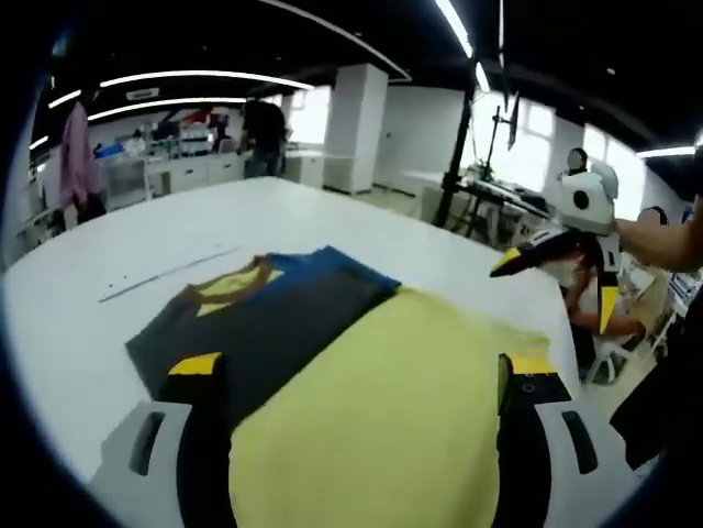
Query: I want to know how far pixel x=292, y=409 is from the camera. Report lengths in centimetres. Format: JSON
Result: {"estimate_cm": 14.9}
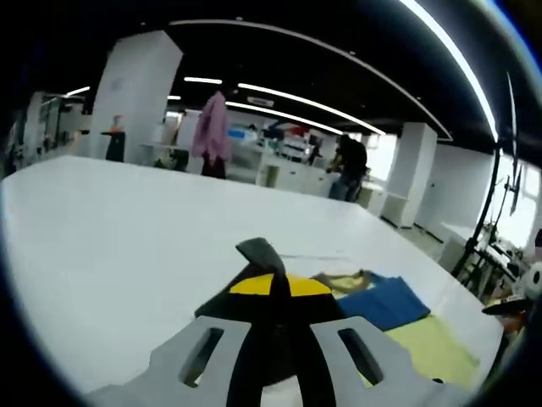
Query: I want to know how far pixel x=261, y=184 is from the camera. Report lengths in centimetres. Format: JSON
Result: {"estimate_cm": 234.7}
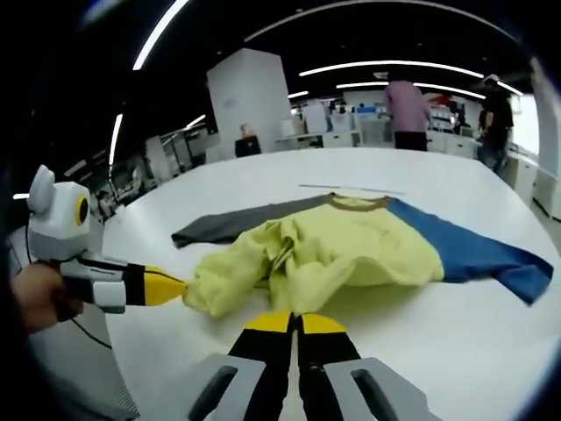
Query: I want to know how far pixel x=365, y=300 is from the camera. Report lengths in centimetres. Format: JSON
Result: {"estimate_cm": 17.3}
